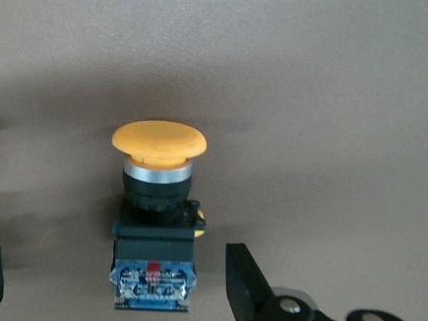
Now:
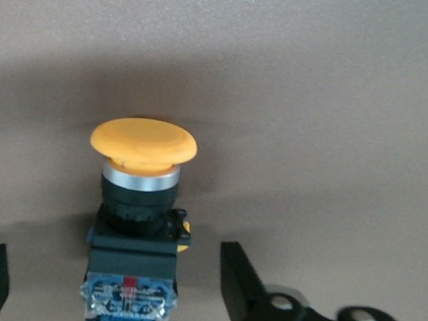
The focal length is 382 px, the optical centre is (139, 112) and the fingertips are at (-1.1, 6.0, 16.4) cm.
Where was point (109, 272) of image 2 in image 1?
[134, 258]
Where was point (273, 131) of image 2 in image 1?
[272, 125]
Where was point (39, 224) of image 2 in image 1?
[68, 220]
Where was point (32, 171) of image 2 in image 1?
[58, 174]
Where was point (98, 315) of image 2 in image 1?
[127, 299]
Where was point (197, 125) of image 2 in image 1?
[205, 124]
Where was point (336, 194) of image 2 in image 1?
[332, 179]
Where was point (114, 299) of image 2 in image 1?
[140, 283]
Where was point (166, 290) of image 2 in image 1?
[186, 272]
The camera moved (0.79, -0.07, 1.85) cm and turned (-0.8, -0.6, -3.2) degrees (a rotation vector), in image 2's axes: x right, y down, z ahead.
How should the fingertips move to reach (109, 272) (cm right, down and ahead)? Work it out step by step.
Same point in image 1: (134, 258)
Lens distortion: small
With the camera's turn undone = (134, 258) rotated by (0.8, 0.6, 3.2) degrees = (130, 252)
Parallax in x = 130 - 109 = 21 px
Pixels from centre = 130 - 139 = -9 px
Depth = (focal length * move right - pixels from centre * move ahead) / parallax = (382 * 0.79 - (-9) * 1.85) / 21 = (301.78 - (-16.65)) / 21 = 318.43 / 21 = 15.2 cm
Right of the camera = (x - centre x) * depth / focal length = (109 - 139) * 15.2 / 382 = -1.2 cm
Down from the camera = (y - centre y) * depth / focal length = (272 - 112) * 15.2 / 382 = 6.4 cm
Offset = (right, down, depth) - fingertips = (-1.2, 6.4, 15.2) - (-1.1, 6.0, 16.4) = (-0.1, 0.4, -1.2) cm
Between the fingers? yes
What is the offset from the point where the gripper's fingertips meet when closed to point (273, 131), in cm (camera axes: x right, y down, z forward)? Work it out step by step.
Same point in image 1: (272, 125)
Lens distortion: small
With the camera's turn undone = (272, 125) rotated by (0.8, 0.6, 3.2) degrees = (276, 127)
Parallax in y = 127 - 131 = -4 px, too small to triangulate
Estimated depth ~ 15.9 cm
Right of the camera = (x - centre x) * depth / focal length = (273 - 139) * 15.9 / 382 = 5.6 cm
Down from the camera = (y - centre y) * depth / focal length = (131 - 112) * 15.9 / 382 = 0.8 cm
Offset = (right, down, depth) - fingertips = (5.6, 0.8, 15.9) - (-1.1, 6.0, 16.4) = (6.7, -5.2, -0.5) cm
Between the fingers? no
